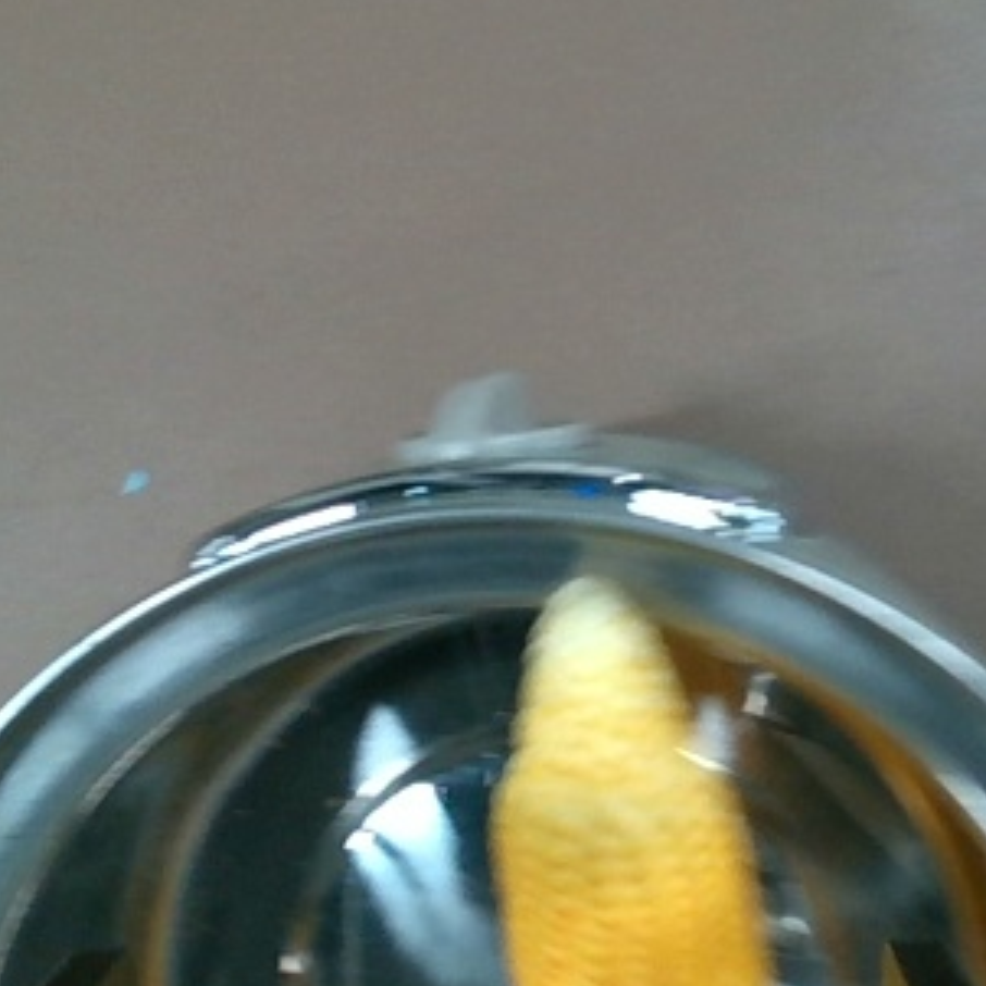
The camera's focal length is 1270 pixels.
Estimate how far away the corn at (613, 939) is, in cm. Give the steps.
True size ≈ 3.8 cm
Edge pixels: (509, 953), (758, 922)
Apparent size = √((758 − 509)² + (953 − 922)²) = 251 px
Depth = focal length × true size ÷ apparent size = 1270 × 3.8 ÷ 251 = 19.2 cm
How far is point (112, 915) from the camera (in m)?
0.218
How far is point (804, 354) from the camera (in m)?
0.322
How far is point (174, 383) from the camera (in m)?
0.341
